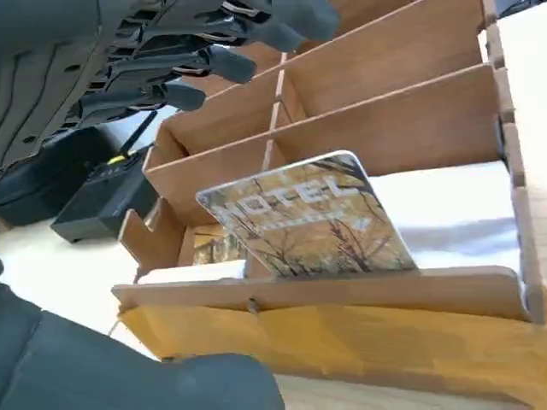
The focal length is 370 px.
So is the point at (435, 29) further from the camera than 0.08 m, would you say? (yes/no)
Yes
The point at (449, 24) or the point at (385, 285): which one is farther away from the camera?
The point at (449, 24)
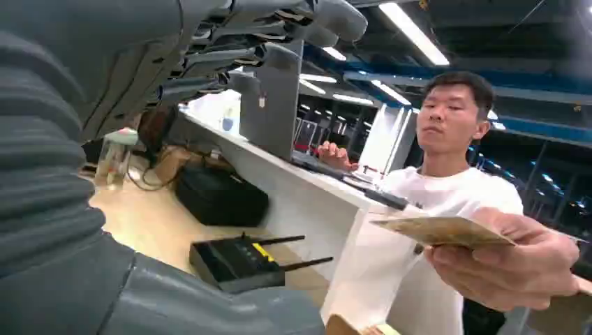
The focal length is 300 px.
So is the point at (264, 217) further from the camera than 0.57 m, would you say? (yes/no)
Yes
